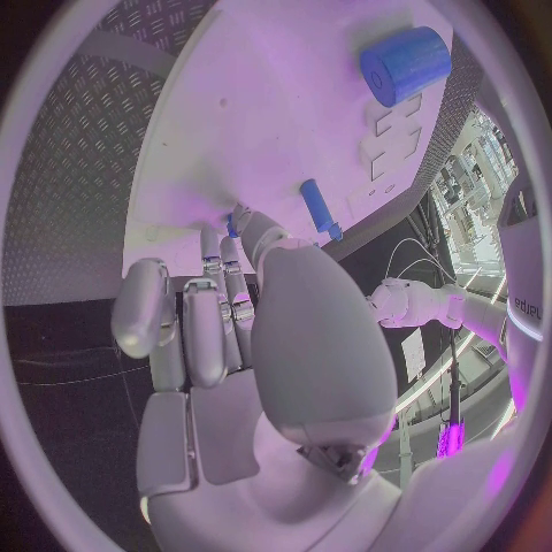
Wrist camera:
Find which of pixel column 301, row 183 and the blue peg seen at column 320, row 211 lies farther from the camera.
Pixel column 301, row 183 is the farther one.
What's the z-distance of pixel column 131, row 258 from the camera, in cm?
It's about 13 cm away.
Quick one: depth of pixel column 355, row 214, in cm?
27 cm.
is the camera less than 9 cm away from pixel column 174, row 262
no
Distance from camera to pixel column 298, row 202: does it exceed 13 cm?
yes
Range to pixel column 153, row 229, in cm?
It's about 12 cm away.
